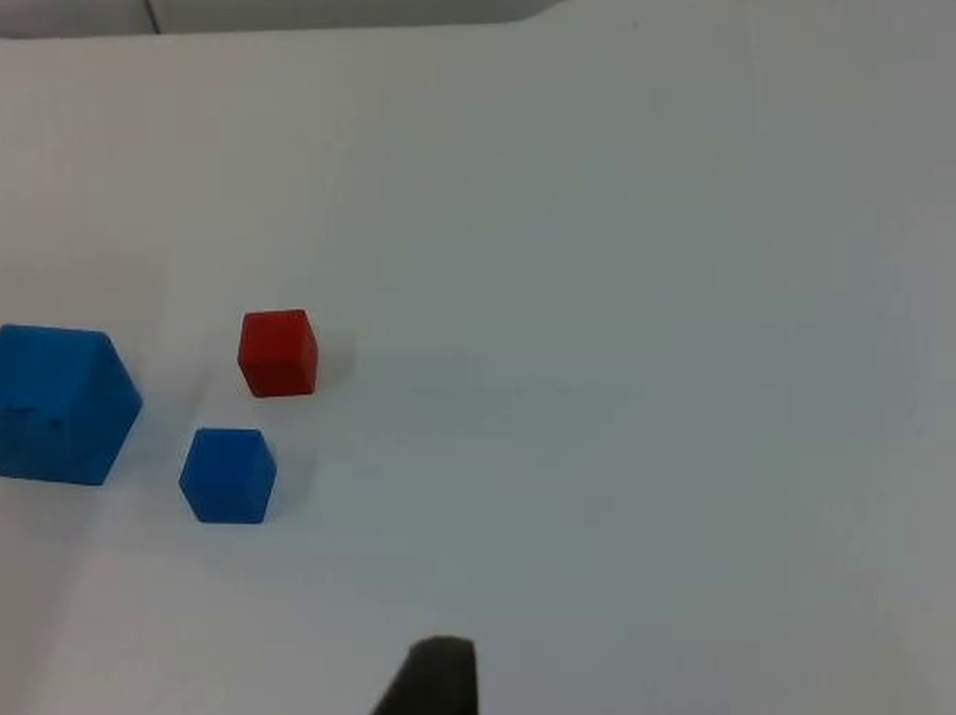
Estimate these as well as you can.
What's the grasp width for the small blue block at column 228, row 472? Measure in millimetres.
Approximately 39 millimetres.
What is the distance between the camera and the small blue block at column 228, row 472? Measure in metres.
About 0.462 metres from the camera.
